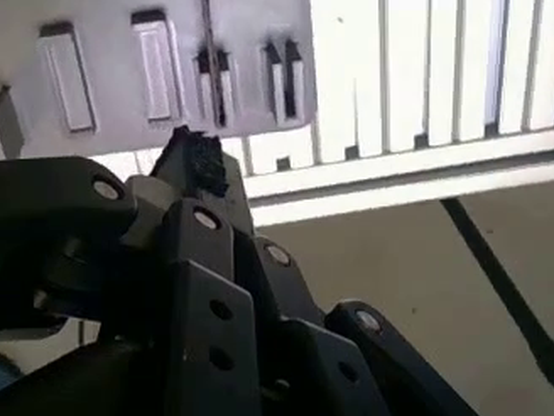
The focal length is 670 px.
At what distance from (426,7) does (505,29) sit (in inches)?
1.80

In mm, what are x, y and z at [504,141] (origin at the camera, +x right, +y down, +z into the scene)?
(128, -38, 404)

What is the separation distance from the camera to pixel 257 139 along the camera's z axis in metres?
0.382

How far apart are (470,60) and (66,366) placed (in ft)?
1.110

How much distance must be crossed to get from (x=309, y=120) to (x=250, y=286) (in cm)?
26.4

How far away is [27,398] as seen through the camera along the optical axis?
6.9cm

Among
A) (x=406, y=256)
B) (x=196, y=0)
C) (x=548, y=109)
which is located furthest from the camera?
(x=406, y=256)

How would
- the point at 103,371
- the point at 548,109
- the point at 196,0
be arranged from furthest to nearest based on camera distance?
the point at 548,109 → the point at 196,0 → the point at 103,371

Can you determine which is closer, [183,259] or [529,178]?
[183,259]

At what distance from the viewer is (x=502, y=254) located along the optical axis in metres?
1.439

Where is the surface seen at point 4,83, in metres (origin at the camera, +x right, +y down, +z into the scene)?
(-0.143, -0.065, 0.333)

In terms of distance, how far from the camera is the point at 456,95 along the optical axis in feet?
1.275

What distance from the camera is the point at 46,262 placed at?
0.327 ft

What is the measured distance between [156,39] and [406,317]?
4.304ft

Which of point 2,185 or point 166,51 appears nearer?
point 2,185

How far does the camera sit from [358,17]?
1.158 feet

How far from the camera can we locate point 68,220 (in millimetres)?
97

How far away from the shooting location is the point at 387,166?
0.404 meters

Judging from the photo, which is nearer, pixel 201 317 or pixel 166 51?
pixel 201 317

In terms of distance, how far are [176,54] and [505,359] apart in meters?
1.506

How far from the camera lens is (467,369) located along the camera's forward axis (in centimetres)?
166.1

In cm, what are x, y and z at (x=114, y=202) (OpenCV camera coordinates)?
(-2.6, -0.1, 10.5)

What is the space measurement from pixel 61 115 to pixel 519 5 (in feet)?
0.801
